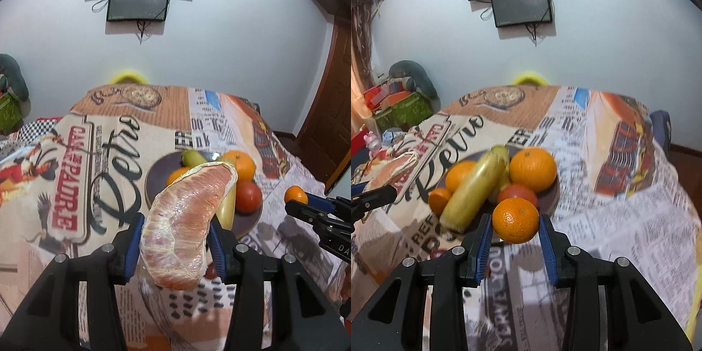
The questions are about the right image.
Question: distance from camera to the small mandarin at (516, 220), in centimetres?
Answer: 10.5 cm

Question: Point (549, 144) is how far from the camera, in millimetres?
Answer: 332 mm

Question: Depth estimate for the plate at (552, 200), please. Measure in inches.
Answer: 8.4 in

